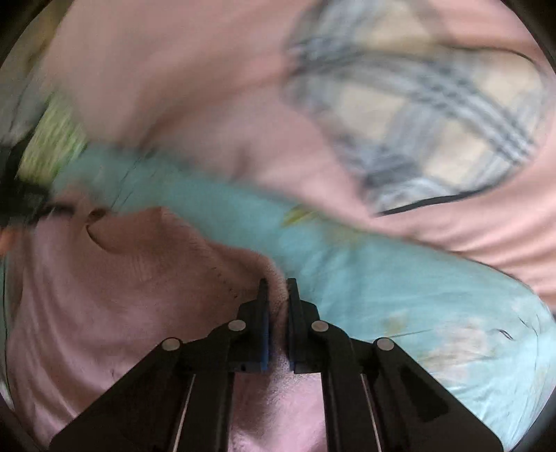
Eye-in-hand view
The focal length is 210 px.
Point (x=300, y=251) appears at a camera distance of 20 cm.
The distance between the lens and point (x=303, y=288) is 18 cm.
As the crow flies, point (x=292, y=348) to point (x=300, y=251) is 13 cm.
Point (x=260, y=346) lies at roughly 7 cm from the camera.
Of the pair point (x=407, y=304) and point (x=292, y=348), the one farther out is point (x=407, y=304).
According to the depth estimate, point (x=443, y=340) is 15 cm from the camera.
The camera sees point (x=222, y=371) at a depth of 5 cm.
